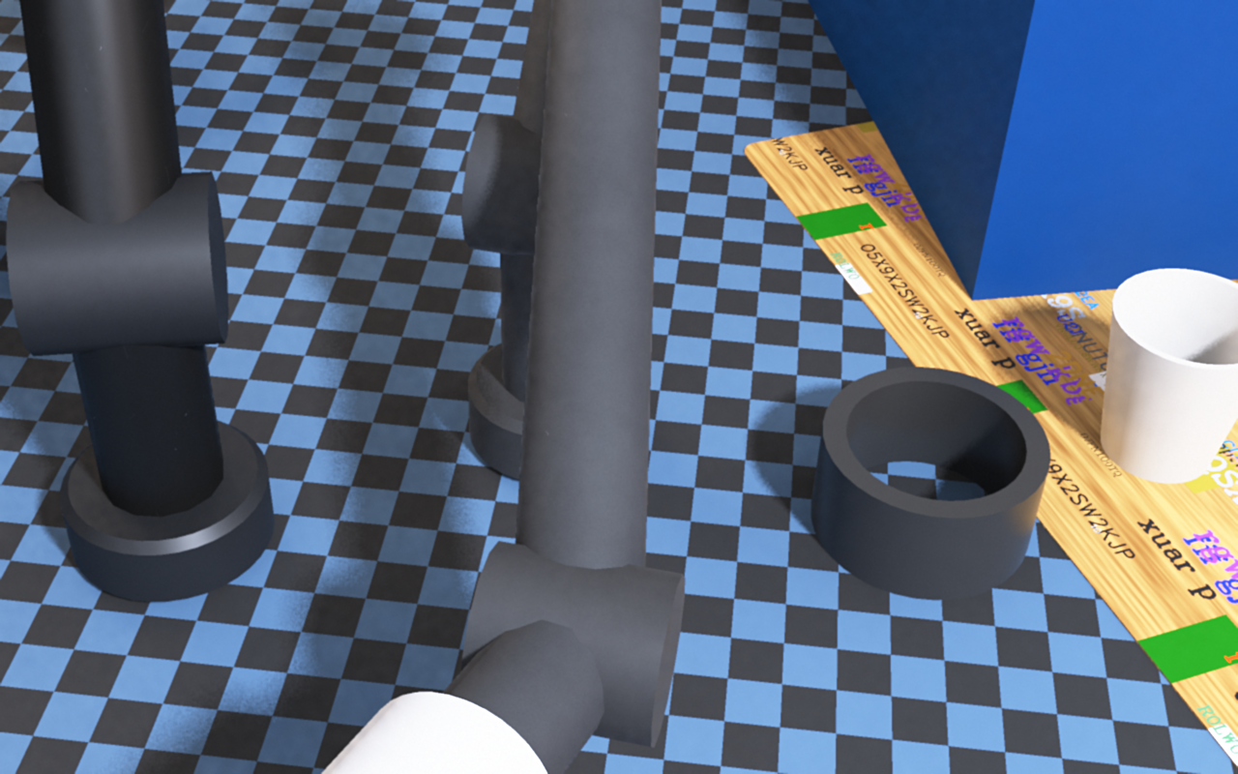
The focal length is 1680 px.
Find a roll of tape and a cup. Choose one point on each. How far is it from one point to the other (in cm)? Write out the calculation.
Roll of tape: at (917, 528), depth ≈ 68.2 cm
Cup: at (1161, 391), depth ≈ 72.6 cm
Difference in the image plane ≈ 12.6 cm
Depth difference = 72.6 − 68.2 = 4.4 cm
Total distance = √(difference in the image plane² + depth difference²) = √(12.6² + 4.4²) = 13.3 cm
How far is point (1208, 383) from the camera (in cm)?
71.5
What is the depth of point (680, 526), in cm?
73.4
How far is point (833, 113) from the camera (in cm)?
100.7
